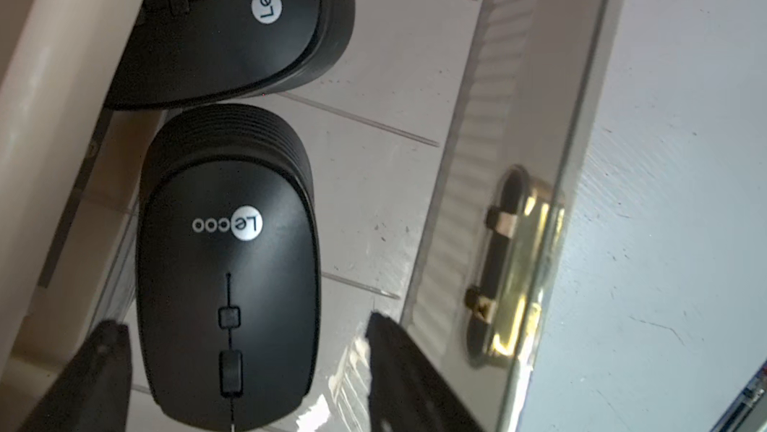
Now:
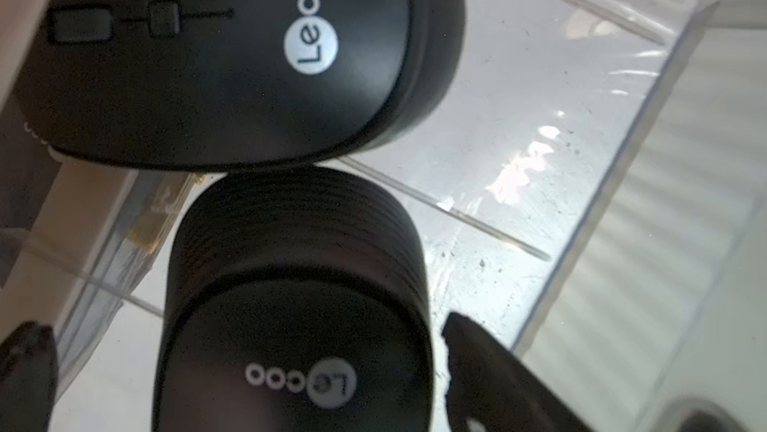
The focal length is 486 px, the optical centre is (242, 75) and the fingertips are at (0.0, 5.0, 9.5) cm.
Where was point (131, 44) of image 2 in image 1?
[159, 23]
